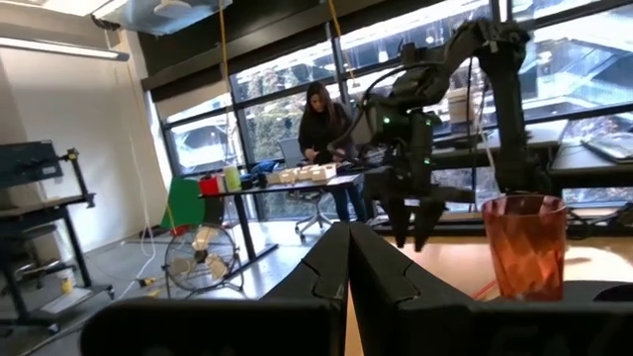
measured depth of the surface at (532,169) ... 62 centimetres
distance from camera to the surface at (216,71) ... 442 centimetres
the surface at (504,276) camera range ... 42 centimetres
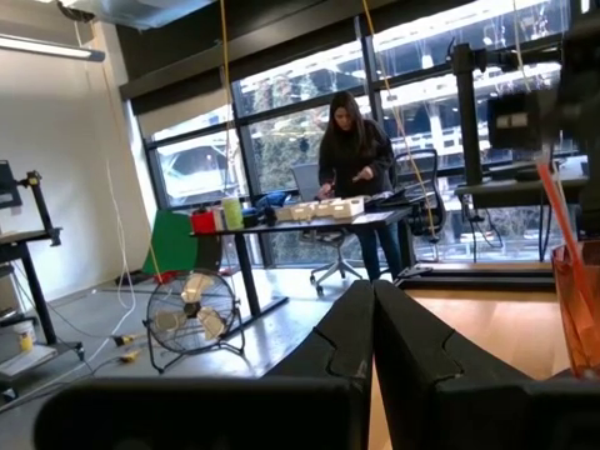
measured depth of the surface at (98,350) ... 329 centimetres
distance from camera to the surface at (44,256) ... 450 centimetres
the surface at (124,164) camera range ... 521 centimetres
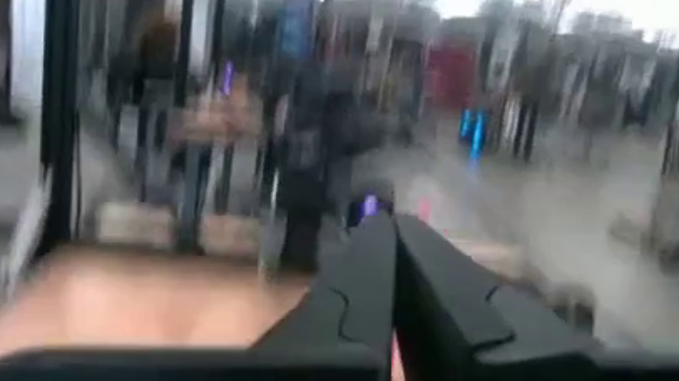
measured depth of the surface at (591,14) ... 391 centimetres
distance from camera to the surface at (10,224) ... 84 centimetres
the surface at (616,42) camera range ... 395 centimetres
